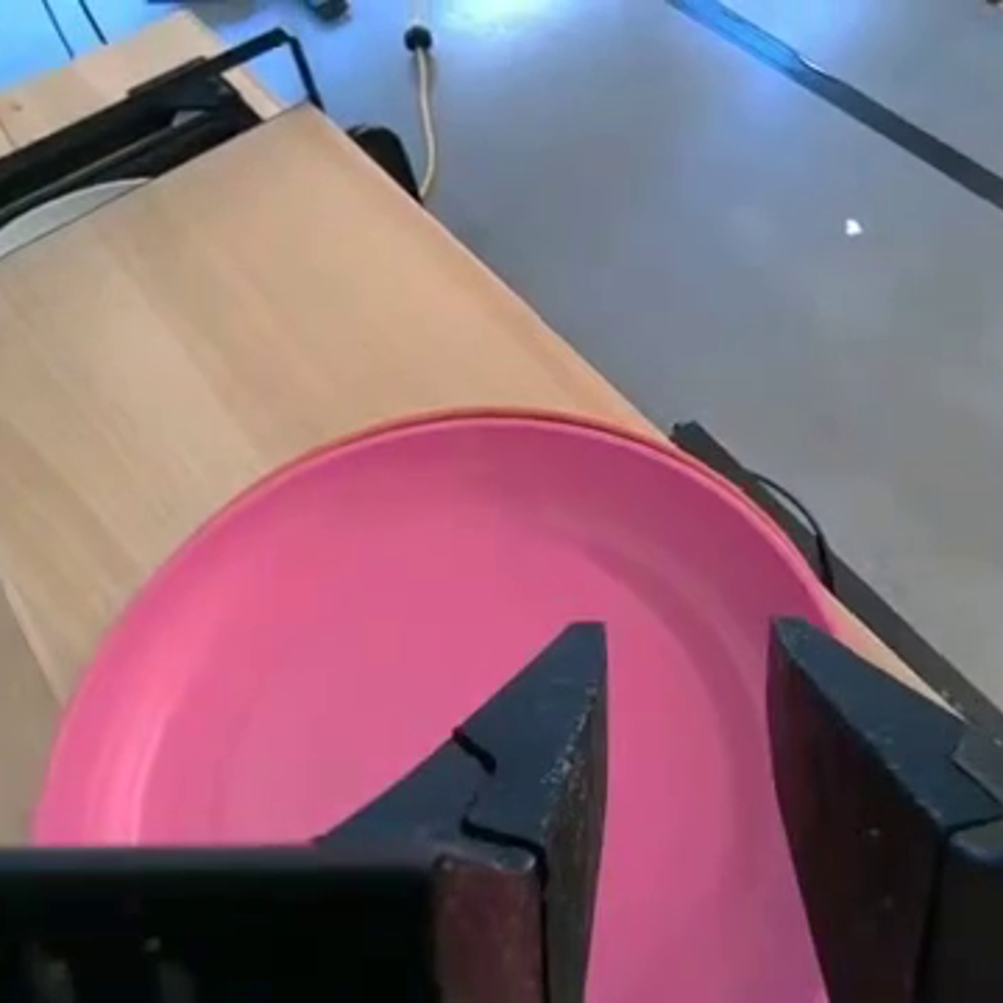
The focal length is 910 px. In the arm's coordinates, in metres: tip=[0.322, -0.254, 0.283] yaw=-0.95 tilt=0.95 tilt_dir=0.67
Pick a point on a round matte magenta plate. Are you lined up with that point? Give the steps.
Round matte magenta plate: at (391, 572)
Going straight down, the gripper lands at: (682, 882)
Error right in the image ≈ -0.079 m
Error up in the image ≈ 0.082 m
Image right, in the arm's axes = (cos(yaw), sin(yaw)) = (cos(-0.95), sin(-0.95)) = (0.582, -0.813)
Image up, in the arm's axes = (-sin(yaw), cos(yaw)) = (0.813, 0.582)
Move = error right × image right + error up × image up = -0.079 × (0.582, -0.813) + 0.082 × (0.813, 0.582) = (0.021, 0.112) m
Goal = tip + move = (0.322, -0.254) + (0.021, 0.112) = (0.343, -0.142) m
Length of the move = √(0.021² + 0.112²) = 0.114 m
Lined up (within 0.02 m)? 0.114 ≥ 0.02, so no
